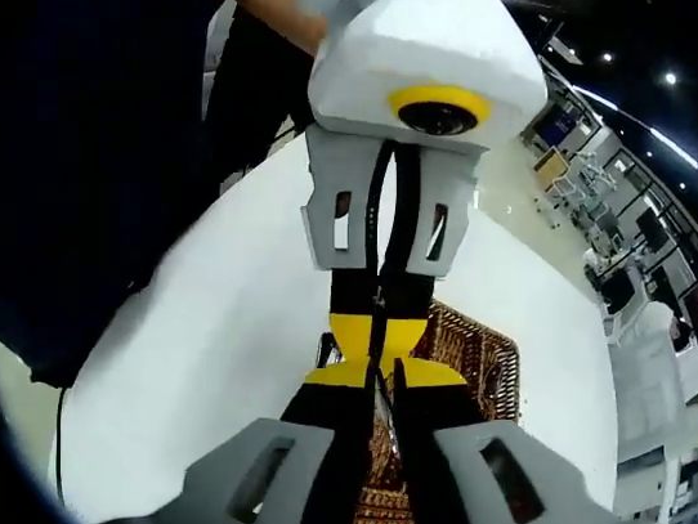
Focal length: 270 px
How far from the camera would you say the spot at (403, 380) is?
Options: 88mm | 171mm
88mm
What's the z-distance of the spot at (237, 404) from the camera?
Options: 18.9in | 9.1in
9.1in
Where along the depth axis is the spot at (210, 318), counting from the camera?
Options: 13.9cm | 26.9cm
26.9cm
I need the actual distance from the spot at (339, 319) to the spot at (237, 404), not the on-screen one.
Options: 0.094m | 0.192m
0.192m
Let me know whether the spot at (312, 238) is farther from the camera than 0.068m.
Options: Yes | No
Yes
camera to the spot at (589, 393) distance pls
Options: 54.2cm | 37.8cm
37.8cm
